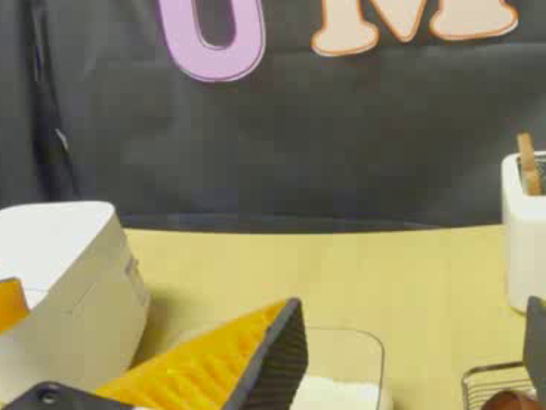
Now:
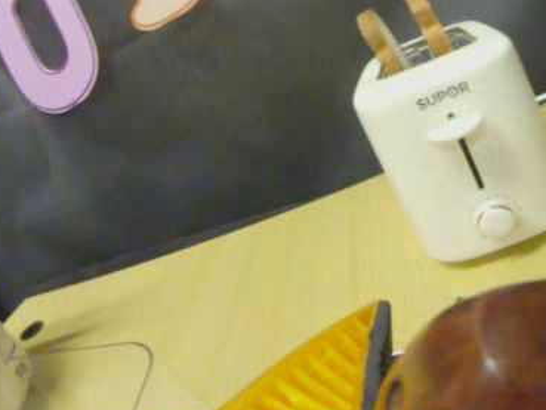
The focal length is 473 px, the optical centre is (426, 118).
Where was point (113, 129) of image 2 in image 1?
[248, 112]
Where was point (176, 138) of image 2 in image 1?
[310, 146]
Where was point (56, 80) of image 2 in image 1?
[213, 56]
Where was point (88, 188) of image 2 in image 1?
[207, 157]
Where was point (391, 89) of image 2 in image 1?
[536, 208]
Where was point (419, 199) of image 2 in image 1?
[523, 276]
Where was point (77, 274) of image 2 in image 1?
[165, 219]
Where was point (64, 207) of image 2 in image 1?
[175, 164]
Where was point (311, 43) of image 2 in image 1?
[447, 107]
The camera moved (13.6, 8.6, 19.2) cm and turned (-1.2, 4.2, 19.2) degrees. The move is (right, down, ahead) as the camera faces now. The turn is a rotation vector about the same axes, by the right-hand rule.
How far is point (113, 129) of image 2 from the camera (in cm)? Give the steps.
Match in image 1: (248, 112)
Lens distortion: too large to triangulate
Depth ≈ 65.2 cm
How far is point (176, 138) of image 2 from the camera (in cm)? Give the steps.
Match in image 1: (310, 146)
Lens distortion: too large to triangulate
Depth ≈ 66.5 cm
